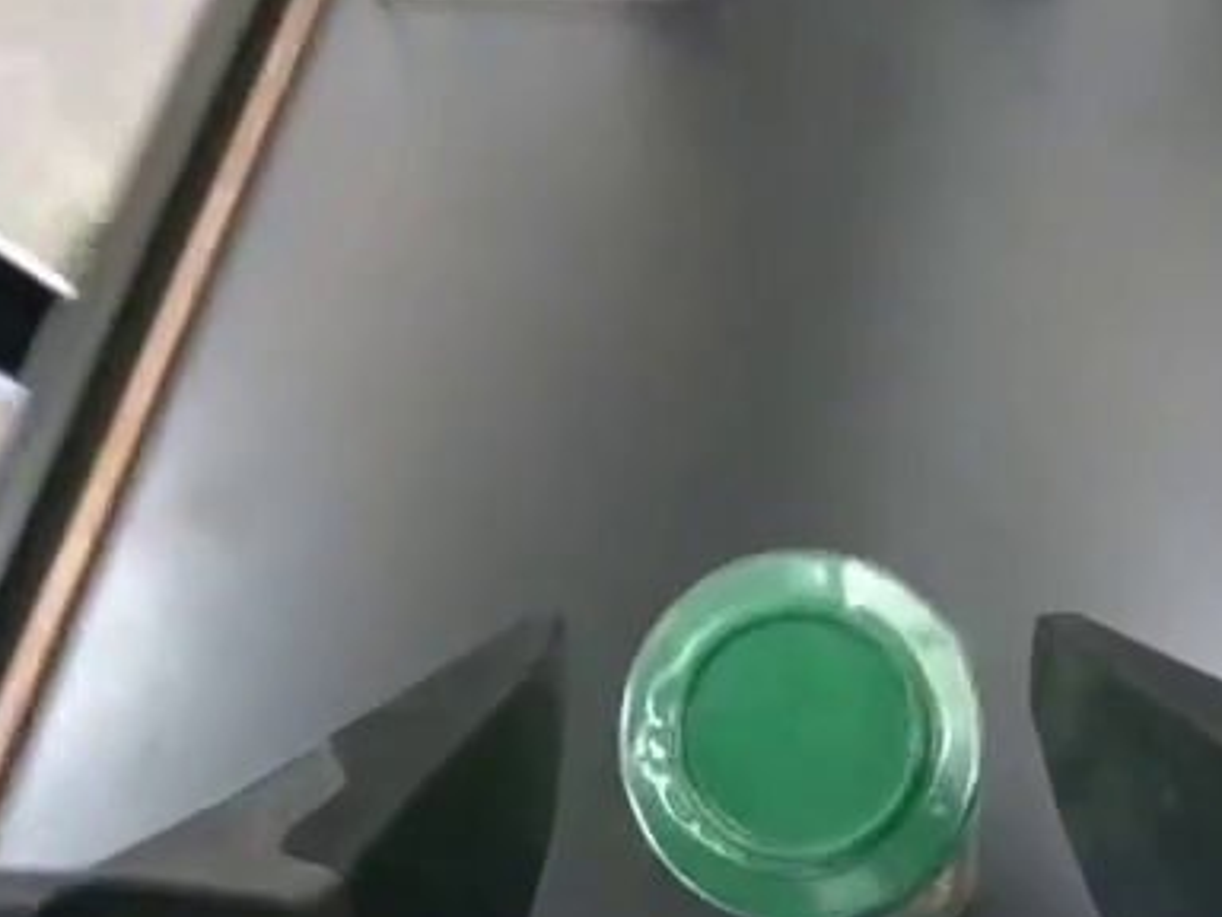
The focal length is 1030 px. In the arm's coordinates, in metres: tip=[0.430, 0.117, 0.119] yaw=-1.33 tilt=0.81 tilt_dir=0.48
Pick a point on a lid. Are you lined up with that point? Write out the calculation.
Lid: pixel (793, 737)
Spot straight below the gripper: (825, 685)
Gap right in the picture ≈ -0.005 m
Gap up in the picture ≈ -0.006 m
Picture right, in the arm's axes = (cos(yaw), sin(yaw)) = (cos(-1.33), sin(-1.33)) = (0.238, -0.971)
Picture up, in the arm's axes = (-sin(yaw), cos(yaw)) = (0.971, 0.238)
Move = gap right · picture right + gap up · picture up = -0.005 · (0.238, -0.971) + (-0.006) · (0.971, 0.238) = (-0.007, 0.003) m
Target = tip + move = (0.430, 0.117) + (-0.007, 0.003) = (0.423, 0.120) m
Distance to move = √((-0.007)² + 0.003²) = 0.008 m
Lined up (within 0.02 m)? 0.008 < 0.02, so yes
